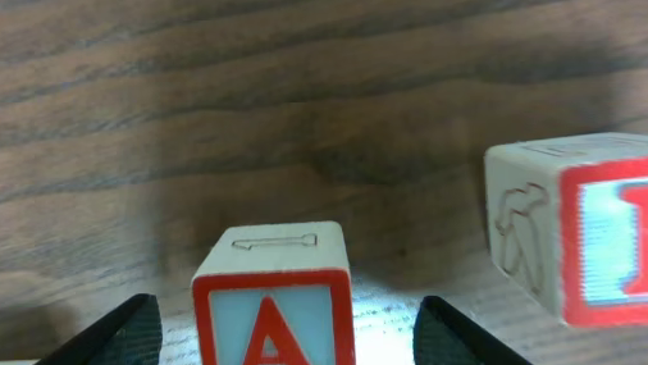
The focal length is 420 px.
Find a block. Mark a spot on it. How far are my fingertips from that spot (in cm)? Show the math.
Where the fingertips would meet: at (279, 316), depth ≈ 9.5 cm
Block: at (270, 279), depth ≈ 7.5 cm
Forward = object depth - fingertip depth = 7.5 - 9.5 = -2.0 cm
Right of the fingertips ≈ -0.1 cm
Down from the fingertips ≈ -1.4 cm
Total distance = √(forward² + right² + down²) = √((-2.0)² + (-0.1)² + (-1.4)²) = 2.4 cm
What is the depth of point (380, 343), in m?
0.108
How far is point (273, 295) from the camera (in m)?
0.075
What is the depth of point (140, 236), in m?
0.108
